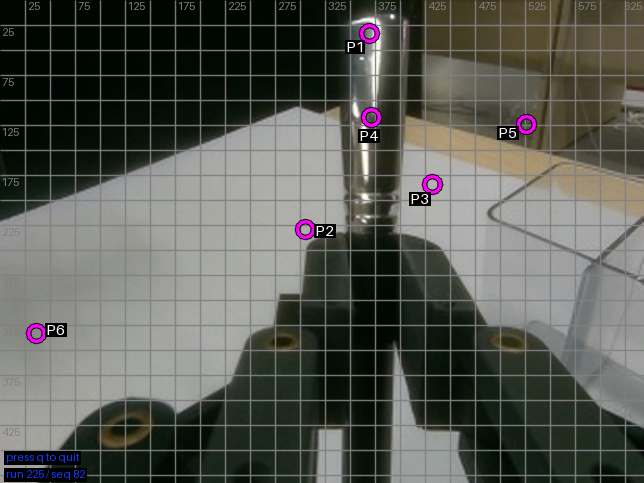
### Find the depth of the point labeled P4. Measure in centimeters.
8.6 centimetres

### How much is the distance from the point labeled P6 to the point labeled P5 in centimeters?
209.9 centimetres

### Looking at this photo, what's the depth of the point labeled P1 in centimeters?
8.2 centimetres

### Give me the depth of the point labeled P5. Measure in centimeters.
199.2 centimetres

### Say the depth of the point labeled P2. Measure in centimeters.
37.4 centimetres

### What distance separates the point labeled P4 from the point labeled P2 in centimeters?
29.0 centimetres

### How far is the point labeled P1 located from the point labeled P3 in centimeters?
33.3 centimetres

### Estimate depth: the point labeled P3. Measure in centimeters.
40.2 centimetres

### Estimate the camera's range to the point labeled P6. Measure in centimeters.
32.0 centimetres

